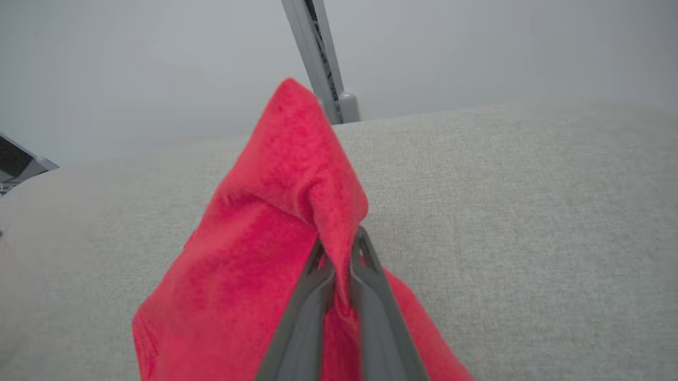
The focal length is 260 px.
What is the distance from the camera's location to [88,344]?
0.710ft

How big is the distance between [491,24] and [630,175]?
0.362 metres

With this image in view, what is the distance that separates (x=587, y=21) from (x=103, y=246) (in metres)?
0.762

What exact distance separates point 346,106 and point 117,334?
0.541 metres

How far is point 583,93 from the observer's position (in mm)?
495

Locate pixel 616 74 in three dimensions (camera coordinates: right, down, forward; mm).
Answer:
(520, -256, 456)

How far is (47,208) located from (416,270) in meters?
0.525

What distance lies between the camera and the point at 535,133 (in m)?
0.247

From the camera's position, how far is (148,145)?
0.730 meters

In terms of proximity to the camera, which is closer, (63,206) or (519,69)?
(63,206)

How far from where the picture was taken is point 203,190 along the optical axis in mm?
297

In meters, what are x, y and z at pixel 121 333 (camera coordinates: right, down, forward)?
(-0.184, 0.104, 0.214)

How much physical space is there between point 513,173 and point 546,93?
0.440 metres

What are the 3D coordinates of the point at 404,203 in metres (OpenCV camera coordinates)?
(0.058, -0.007, 0.227)

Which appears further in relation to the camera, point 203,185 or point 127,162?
point 127,162

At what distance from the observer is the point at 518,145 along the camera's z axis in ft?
0.792

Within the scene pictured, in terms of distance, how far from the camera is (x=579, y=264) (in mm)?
173

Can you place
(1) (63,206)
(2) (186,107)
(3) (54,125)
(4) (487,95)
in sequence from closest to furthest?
(1) (63,206), (4) (487,95), (2) (186,107), (3) (54,125)

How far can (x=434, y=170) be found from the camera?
0.243 meters

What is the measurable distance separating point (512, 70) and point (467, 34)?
0.391 ft

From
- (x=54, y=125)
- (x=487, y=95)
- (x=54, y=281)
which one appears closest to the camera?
(x=54, y=281)

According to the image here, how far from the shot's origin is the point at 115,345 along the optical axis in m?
0.209

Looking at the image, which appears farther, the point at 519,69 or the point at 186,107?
the point at 186,107
